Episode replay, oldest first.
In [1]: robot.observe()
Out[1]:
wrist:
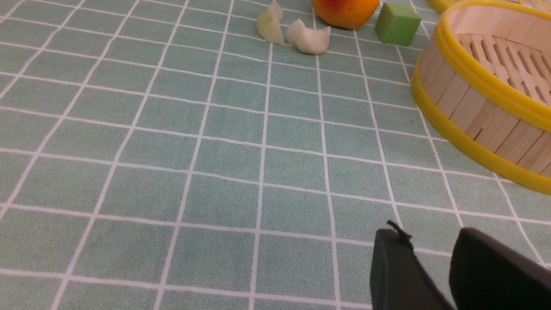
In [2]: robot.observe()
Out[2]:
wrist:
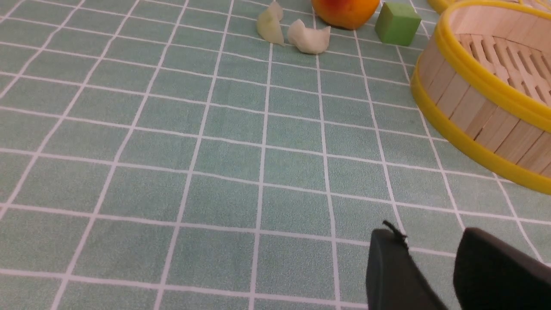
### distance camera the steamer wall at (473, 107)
313 mm.

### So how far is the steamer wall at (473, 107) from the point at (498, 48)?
165 mm.

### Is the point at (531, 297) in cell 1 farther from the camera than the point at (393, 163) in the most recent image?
No.

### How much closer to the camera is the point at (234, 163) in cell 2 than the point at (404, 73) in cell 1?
131 mm.

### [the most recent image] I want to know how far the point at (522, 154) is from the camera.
303 mm.

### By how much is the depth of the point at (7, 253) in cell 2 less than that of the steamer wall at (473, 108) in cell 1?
109 mm.

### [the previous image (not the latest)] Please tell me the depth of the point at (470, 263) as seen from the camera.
107 mm.

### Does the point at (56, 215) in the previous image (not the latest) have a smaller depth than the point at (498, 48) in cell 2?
Yes.

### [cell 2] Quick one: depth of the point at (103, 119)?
285 mm.

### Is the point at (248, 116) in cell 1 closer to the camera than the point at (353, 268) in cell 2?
No.

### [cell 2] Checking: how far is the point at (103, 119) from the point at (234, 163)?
102 mm.

